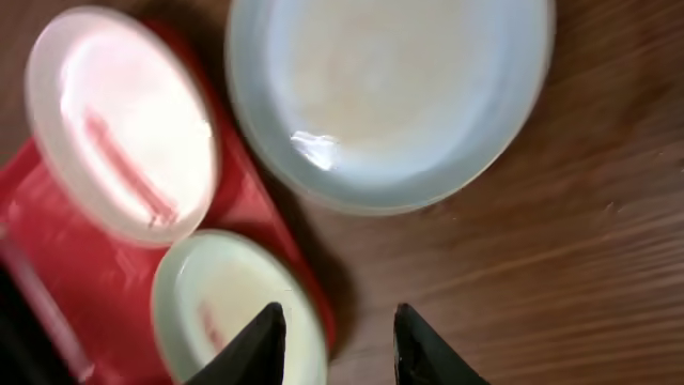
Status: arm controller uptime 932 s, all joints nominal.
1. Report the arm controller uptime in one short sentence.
The arm controller uptime is 932 s.
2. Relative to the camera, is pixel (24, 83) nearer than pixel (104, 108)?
No
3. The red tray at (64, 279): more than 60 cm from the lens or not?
No
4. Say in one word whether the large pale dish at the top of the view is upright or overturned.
Upright
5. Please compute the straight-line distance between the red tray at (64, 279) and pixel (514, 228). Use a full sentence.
Measured in 3D, the distance from the red tray at (64, 279) to pixel (514, 228) is 48.2 cm.
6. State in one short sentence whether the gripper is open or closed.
The gripper is open.
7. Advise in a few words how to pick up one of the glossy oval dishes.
Grip the rim gently and keep level.
